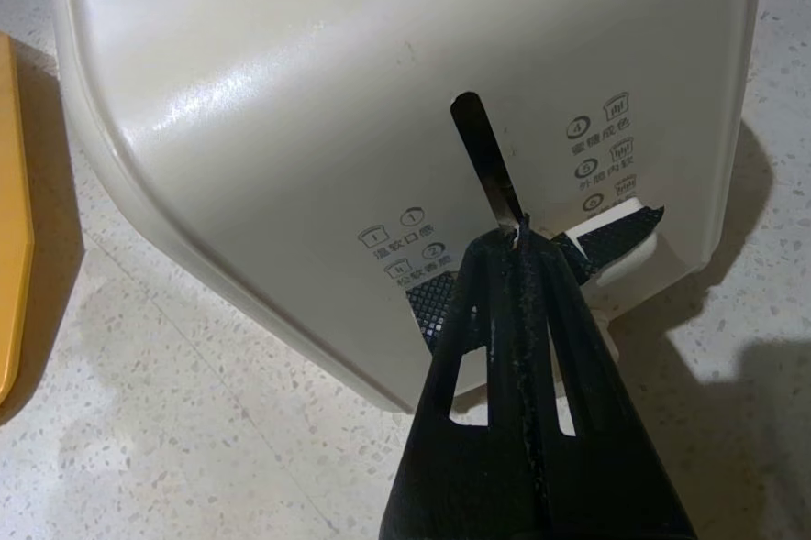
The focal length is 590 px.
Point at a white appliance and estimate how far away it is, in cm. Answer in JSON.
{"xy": [269, 68], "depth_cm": 9.3}
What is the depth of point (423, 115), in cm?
9.8
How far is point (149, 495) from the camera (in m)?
0.249
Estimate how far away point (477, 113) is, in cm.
10.0
